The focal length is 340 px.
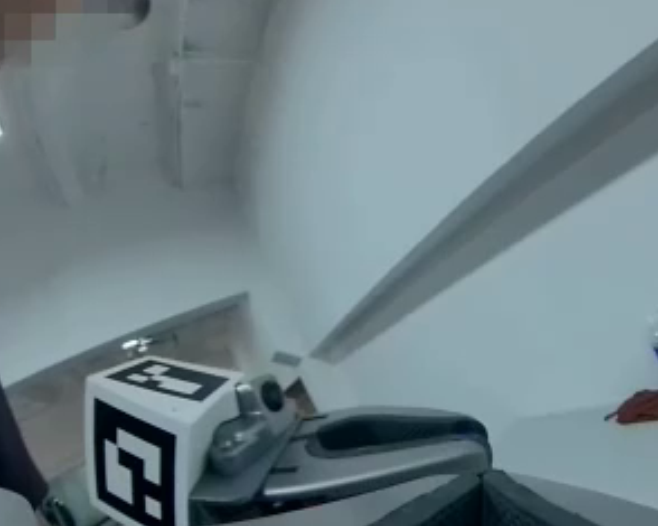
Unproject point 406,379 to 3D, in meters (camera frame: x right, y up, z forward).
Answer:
(0.316, -0.510, 1.412)

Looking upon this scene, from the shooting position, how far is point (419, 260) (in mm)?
1067

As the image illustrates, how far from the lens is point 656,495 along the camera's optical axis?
26.9 cm

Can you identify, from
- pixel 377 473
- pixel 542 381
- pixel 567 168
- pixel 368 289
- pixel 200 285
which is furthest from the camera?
pixel 200 285

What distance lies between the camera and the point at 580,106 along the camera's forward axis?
17.79 inches

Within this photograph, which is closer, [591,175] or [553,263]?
[591,175]

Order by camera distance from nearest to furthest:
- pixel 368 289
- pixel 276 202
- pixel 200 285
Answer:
pixel 368 289 < pixel 276 202 < pixel 200 285

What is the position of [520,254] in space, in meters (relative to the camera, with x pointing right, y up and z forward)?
(0.463, 0.032, 0.746)

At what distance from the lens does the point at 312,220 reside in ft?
4.811

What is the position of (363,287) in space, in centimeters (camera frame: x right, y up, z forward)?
(11.9, -8.6, 121.9)

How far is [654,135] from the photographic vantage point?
40.8 cm

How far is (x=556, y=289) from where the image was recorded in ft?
2.203

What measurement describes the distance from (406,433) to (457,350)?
0.972m

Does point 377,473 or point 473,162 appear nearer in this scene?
point 377,473

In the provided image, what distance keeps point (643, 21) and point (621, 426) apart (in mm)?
795

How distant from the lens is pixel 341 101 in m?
1.072

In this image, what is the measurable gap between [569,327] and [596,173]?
37.9cm

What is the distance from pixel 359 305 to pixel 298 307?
2.202ft

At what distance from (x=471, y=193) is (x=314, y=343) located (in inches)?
55.13

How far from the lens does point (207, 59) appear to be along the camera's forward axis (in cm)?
159.9

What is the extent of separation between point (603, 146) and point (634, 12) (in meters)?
0.271

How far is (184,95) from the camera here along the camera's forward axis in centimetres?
173.8

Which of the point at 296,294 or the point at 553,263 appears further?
the point at 296,294
